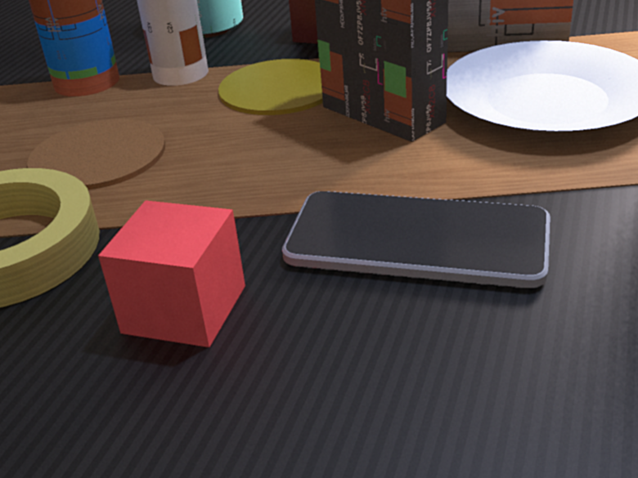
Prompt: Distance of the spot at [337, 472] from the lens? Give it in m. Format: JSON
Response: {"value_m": 0.326}

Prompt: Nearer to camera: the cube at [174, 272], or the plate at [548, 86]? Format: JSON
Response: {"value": "cube"}

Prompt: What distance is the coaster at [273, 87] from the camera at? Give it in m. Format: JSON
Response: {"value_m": 0.622}

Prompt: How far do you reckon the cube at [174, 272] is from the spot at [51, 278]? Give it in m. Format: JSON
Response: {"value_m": 0.103}

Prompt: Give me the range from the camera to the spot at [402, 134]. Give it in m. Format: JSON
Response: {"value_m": 0.546}

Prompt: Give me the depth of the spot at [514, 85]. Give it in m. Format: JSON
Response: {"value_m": 0.594}

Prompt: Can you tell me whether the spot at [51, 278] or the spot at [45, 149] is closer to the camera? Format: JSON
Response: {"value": "spot at [51, 278]"}

